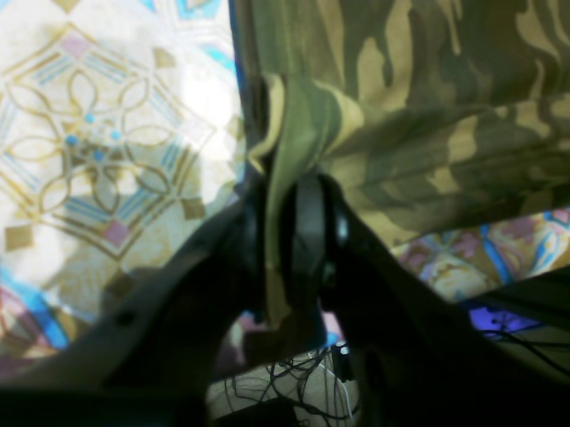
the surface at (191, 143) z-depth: 126 millimeters.
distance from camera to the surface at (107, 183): 121 millimeters.
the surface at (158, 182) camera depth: 124 millimeters.
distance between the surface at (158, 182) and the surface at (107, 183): 18 millimeters.
